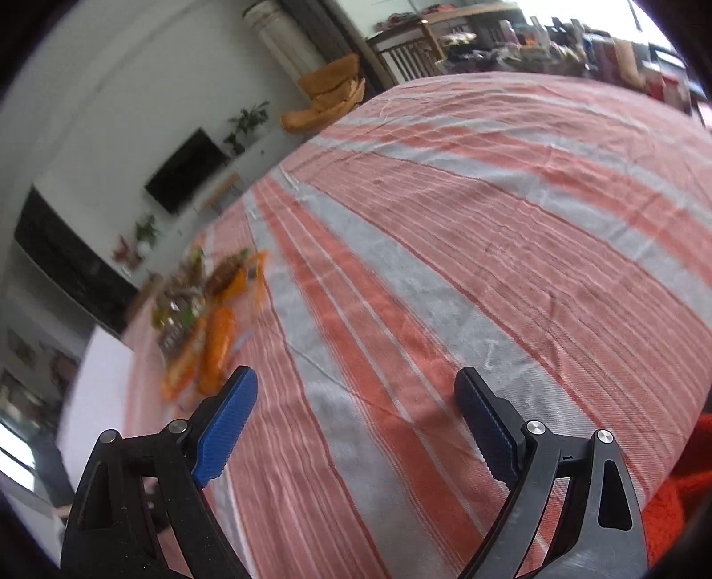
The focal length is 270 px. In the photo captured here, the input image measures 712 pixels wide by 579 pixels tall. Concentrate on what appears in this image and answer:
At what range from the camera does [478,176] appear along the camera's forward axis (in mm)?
196

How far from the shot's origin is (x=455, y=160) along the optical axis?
22.6 cm

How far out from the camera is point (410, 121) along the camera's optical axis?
0.339 m

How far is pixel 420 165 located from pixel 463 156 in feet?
0.155

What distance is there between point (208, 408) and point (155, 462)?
31mm

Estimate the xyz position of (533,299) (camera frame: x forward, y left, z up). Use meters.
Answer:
(0.120, -0.094, -0.003)

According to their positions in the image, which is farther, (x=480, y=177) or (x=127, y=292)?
(x=127, y=292)

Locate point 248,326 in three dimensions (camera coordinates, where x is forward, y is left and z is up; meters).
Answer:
(0.242, 0.097, -0.029)

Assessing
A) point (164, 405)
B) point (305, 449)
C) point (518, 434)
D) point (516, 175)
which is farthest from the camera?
point (164, 405)

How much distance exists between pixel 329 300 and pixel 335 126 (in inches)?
20.18

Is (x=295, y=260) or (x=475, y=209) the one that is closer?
(x=475, y=209)

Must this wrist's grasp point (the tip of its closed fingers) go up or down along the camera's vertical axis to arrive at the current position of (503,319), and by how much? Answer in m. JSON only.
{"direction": "up", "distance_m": 0.024}

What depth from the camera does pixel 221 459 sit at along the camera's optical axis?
6.9 centimetres

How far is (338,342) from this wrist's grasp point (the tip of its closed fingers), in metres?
0.047

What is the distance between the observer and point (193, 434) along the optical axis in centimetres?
6.5

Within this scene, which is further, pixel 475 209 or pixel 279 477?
pixel 475 209

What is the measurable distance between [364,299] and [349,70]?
2.414 meters

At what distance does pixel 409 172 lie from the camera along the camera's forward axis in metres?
0.254

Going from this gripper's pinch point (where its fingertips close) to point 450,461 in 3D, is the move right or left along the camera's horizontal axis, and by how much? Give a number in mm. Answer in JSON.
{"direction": "right", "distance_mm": 42}

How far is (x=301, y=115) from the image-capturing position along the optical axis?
5.925 feet

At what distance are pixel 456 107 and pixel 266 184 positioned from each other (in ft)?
1.279

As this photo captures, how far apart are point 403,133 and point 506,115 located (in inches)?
5.63

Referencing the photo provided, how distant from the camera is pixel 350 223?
25.2cm

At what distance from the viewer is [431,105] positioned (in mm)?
346

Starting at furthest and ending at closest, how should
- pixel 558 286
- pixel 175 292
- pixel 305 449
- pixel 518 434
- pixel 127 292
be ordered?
pixel 127 292 > pixel 175 292 > pixel 305 449 > pixel 558 286 > pixel 518 434

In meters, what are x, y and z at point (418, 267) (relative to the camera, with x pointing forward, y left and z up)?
(0.176, -0.043, 0.018)

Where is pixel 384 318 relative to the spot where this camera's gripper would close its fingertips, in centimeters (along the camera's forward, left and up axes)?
(3.7, -1.8, 2.2)
